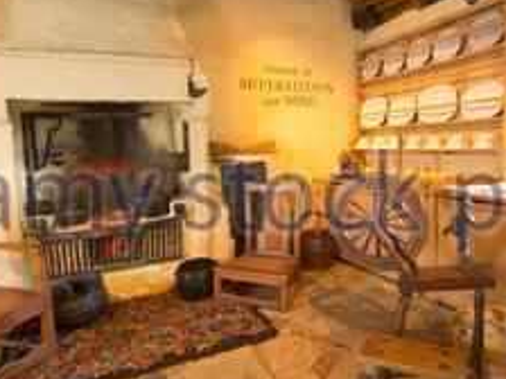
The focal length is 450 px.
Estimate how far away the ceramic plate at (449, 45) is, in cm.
386.4
